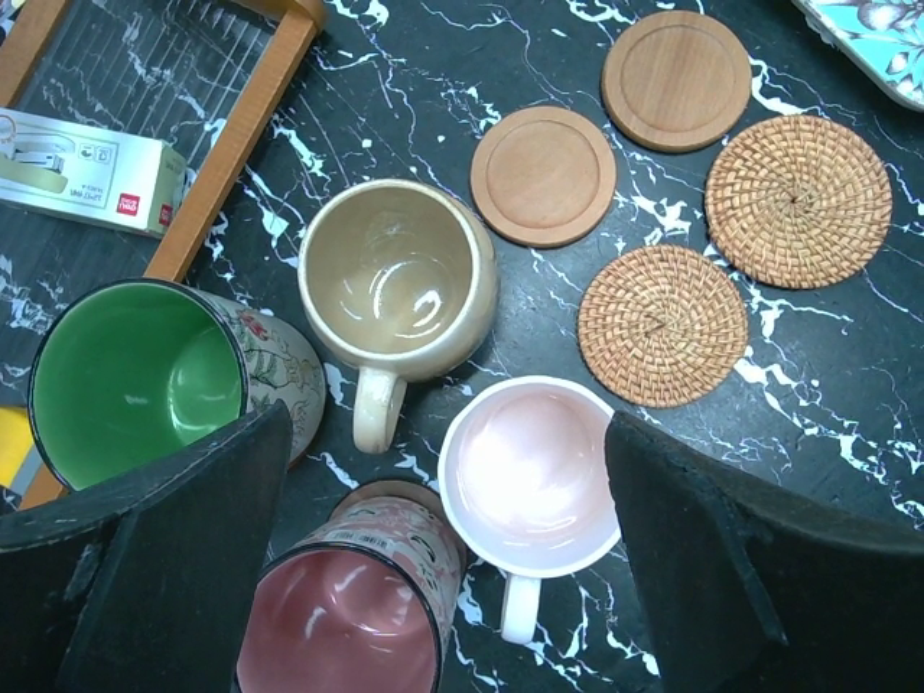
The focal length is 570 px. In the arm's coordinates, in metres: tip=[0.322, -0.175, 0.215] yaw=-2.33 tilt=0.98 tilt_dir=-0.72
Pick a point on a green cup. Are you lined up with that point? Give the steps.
Green cup: at (136, 380)
Going straight down, the gripper lands at: (462, 417)
Error right in the image ≈ -0.181 m
Error up in the image ≈ 0.018 m
Image right, in the arm's axes = (cos(yaw), sin(yaw)) = (cos(-2.33), sin(-2.33)) = (-0.688, -0.725)
Image up, in the arm's axes = (-sin(yaw), cos(yaw)) = (0.725, -0.688)
Move = error right × image right + error up × image up = -0.181 × (-0.688, -0.725) + 0.018 × (0.725, -0.688) = (0.138, 0.119) m
New position = tip + move = (0.322, -0.175) + (0.138, 0.119) = (0.460, -0.056) m
Length of the move = √(0.138² + 0.119²) = 0.182 m
Lined up (within 0.02 m)? 0.182 ≥ 0.02, so no
